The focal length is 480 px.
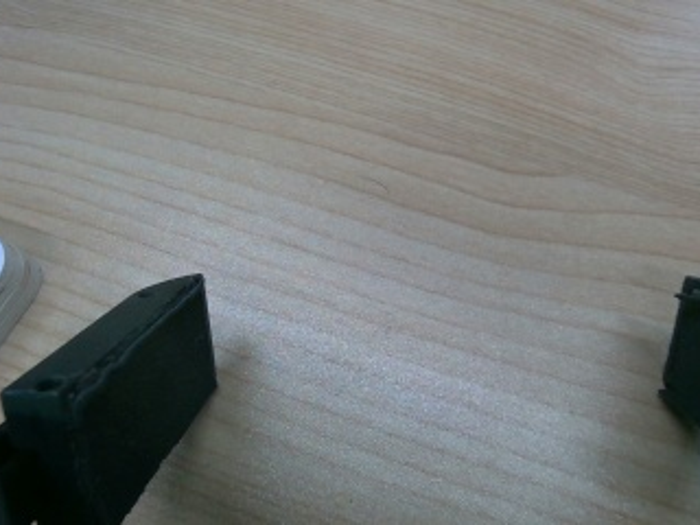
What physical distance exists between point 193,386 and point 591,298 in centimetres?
8.1

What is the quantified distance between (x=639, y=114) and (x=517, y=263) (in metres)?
0.058

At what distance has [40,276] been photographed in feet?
0.372

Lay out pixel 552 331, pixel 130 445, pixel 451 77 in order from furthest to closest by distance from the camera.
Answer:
pixel 451 77 > pixel 552 331 > pixel 130 445

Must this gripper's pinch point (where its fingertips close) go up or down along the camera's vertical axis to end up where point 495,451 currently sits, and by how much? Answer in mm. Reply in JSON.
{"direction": "down", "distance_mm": 29}

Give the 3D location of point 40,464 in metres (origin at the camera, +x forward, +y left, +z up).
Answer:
(0.058, 0.035, -0.023)

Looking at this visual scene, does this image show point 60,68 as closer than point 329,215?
No

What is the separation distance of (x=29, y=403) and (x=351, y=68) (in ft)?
0.369

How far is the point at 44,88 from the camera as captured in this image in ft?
0.466

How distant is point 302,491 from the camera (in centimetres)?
8.8

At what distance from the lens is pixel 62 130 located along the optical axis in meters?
0.134

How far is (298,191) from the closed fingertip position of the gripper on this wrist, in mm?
40

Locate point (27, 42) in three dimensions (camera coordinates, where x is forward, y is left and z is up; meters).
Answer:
(0.151, 0.096, 0.066)

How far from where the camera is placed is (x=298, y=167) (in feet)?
0.398

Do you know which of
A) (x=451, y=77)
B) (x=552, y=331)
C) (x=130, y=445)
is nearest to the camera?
(x=130, y=445)

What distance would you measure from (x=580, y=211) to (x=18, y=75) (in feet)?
0.522

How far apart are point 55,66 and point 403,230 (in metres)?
0.115

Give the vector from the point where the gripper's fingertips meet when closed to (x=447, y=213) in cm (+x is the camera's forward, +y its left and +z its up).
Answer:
(0.0, -0.4, 1.8)

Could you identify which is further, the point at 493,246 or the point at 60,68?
the point at 60,68

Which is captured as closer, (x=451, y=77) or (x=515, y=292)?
(x=515, y=292)

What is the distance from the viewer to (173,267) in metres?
0.112

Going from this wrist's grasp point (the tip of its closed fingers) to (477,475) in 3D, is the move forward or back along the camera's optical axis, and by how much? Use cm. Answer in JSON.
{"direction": "back", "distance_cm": 2.5}

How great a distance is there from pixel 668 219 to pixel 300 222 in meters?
0.087

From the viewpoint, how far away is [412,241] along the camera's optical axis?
10.9cm

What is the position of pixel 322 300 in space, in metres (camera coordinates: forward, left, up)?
(0.104, 0.006, -0.008)

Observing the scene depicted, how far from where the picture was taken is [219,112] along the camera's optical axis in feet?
0.434

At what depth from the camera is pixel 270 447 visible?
92 mm
